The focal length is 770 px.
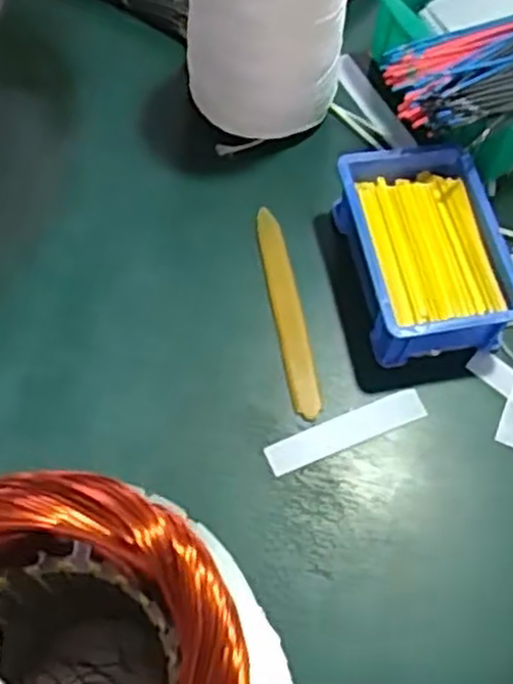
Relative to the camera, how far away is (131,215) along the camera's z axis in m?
0.58

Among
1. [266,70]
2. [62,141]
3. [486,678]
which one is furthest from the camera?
[62,141]

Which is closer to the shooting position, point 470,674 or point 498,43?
point 470,674

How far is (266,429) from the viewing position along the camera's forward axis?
1.649 ft

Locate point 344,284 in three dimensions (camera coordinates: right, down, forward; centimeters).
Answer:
(6.5, -4.2, 56.7)

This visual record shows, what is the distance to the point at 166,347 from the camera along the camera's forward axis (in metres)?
0.53

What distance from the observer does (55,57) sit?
630mm

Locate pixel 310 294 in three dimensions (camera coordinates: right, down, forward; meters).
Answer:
(0.039, -0.034, 0.557)

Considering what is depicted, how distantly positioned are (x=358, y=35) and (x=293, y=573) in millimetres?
440

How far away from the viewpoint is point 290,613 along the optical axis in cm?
45.9

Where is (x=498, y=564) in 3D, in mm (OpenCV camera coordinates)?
(145, 133, 462)

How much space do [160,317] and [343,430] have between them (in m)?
0.15

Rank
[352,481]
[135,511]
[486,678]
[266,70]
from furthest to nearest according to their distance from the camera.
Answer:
[266,70], [352,481], [486,678], [135,511]

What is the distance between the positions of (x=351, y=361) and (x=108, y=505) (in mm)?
279

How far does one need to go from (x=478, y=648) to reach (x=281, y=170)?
1.176 feet

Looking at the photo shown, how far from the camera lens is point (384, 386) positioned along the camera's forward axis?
520 millimetres

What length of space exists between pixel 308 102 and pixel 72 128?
0.19 m

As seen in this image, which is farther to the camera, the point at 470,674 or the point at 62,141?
the point at 62,141

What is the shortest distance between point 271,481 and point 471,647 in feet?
0.49

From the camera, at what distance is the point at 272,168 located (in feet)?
1.95

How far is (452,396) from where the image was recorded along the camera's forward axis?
1.698 ft

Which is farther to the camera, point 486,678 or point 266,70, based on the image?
point 266,70

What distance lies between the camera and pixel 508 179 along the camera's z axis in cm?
59.8
